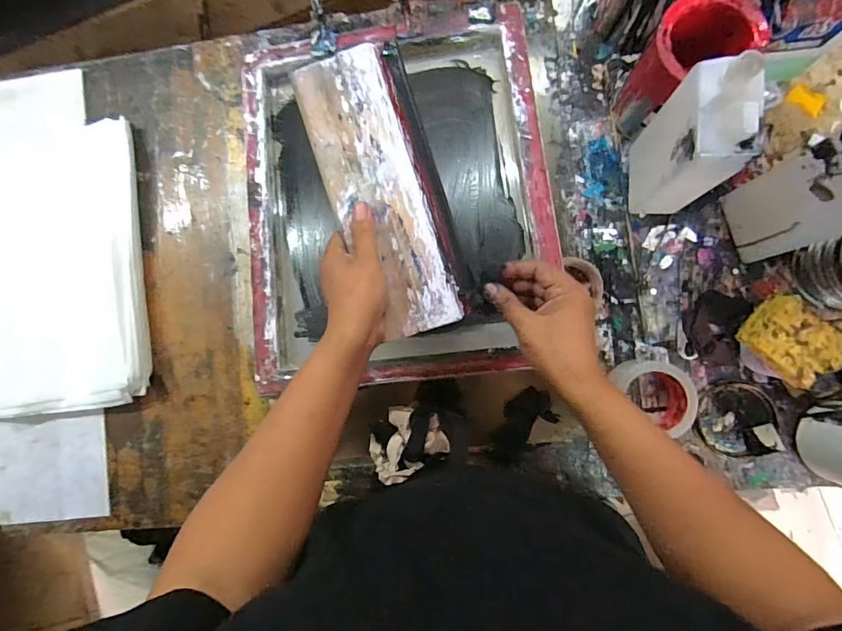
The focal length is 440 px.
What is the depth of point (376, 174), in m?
0.446
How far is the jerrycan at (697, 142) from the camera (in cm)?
49.3
